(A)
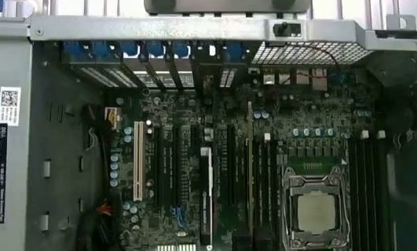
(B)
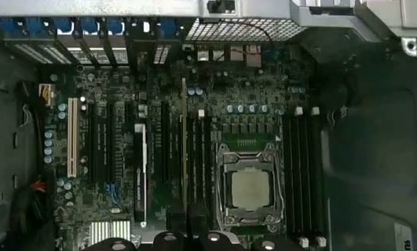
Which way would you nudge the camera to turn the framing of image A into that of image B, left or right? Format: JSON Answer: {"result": "right"}
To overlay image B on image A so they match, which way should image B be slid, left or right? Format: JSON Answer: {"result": "right"}
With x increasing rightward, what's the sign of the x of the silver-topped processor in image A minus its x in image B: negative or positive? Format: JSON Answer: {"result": "positive"}
